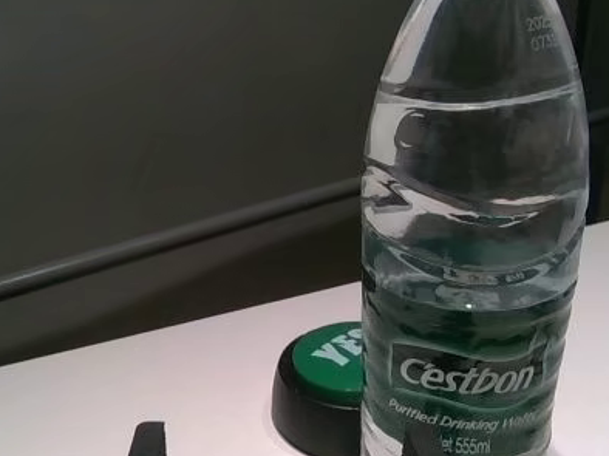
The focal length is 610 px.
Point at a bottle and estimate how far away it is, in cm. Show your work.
Position in the image: (476, 149)
Opposite edges: (364, 238), (580, 238)
Size in the image = 580 − 364 = 216 px
Physical size ≈ 5.8 cm
Distance = focal length × physical size / size in the image = 610 × 5.8 / 216 = 16.4 cm
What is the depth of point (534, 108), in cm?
14.9
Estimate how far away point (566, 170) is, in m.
0.154
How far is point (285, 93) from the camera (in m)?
0.862
